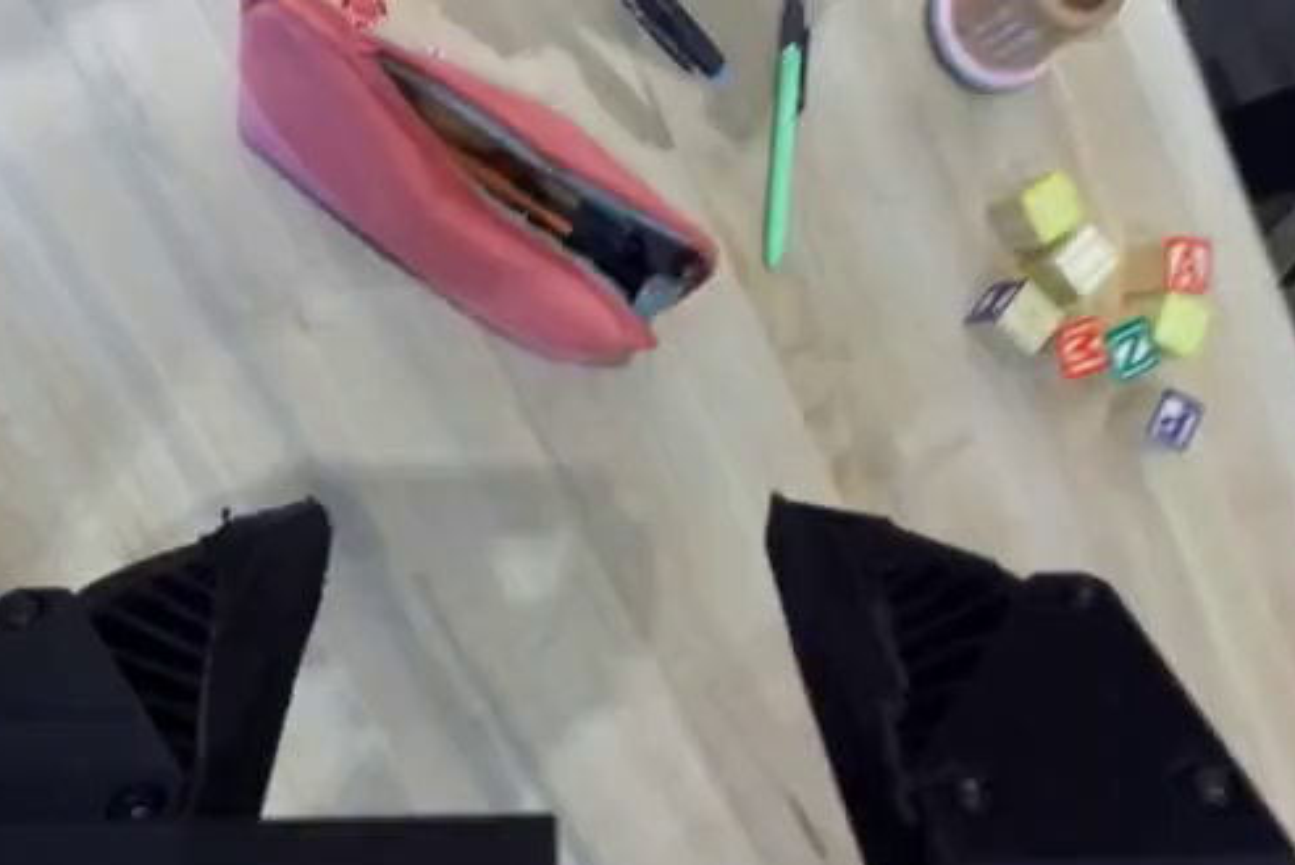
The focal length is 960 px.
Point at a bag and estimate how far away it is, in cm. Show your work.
Position in the image: (466, 185)
Edge pixels: (389, 256), (511, 91)
Apparent size = √((511 − 389)² + (256 − 91)²) = 205 px
Real size ≈ 9.0 cm
Distance from the camera = focal length × real size / apparent size = 960 × 9.0 / 205 = 42.1 cm
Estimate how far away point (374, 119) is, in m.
0.383
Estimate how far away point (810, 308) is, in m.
0.520
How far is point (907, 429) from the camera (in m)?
0.537
